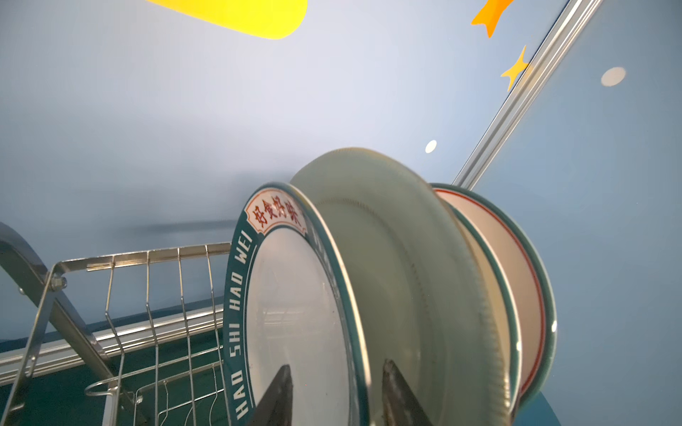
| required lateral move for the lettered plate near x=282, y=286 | left |
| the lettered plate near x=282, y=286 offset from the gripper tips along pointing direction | 2.6 inches |
